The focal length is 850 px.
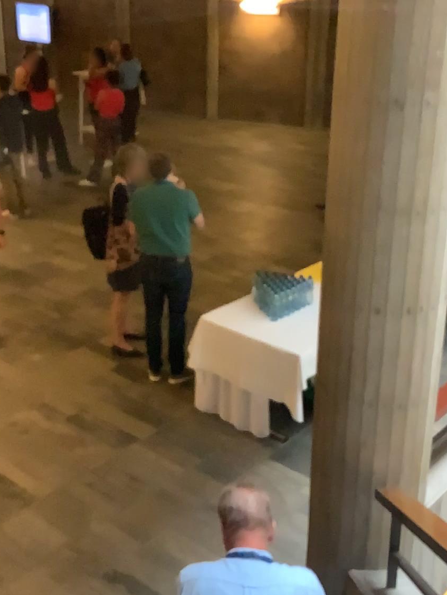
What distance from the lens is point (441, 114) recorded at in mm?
3208

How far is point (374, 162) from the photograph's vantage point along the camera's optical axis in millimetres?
3222

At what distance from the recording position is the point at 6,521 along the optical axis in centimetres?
501

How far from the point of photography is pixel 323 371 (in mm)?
3675

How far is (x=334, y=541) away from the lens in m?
3.88

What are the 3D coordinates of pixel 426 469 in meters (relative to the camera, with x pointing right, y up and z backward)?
(1.08, -0.92, -4.60)

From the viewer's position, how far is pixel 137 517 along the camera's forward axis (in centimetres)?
507

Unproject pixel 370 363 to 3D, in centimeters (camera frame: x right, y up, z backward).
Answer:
(61, -27, -357)

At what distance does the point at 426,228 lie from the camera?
10.9 ft

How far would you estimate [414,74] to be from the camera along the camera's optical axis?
10.1 ft

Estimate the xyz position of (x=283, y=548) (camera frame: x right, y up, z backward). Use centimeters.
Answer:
(33, -138, -476)

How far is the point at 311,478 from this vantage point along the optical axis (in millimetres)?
3879
